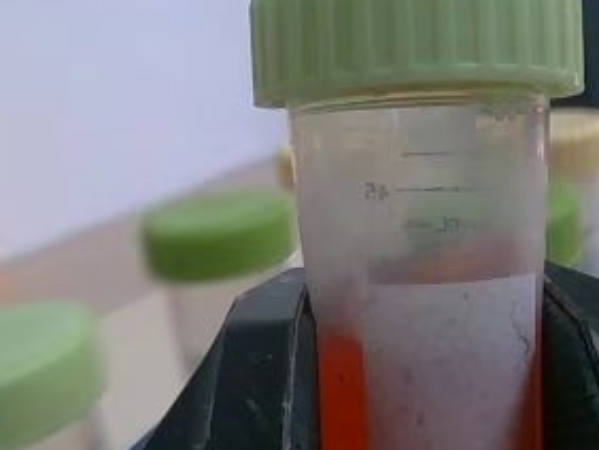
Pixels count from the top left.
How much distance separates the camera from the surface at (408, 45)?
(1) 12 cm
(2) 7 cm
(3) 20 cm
2
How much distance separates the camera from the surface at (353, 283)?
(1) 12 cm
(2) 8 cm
2
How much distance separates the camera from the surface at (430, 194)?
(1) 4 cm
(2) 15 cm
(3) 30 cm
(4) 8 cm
4
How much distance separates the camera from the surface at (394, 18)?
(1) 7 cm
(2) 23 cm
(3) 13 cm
1
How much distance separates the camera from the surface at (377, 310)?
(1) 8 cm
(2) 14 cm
1
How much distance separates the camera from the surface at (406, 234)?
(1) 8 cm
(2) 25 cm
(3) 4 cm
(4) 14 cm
1
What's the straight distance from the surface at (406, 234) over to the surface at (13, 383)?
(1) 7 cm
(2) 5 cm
1
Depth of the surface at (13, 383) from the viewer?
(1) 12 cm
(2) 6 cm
1
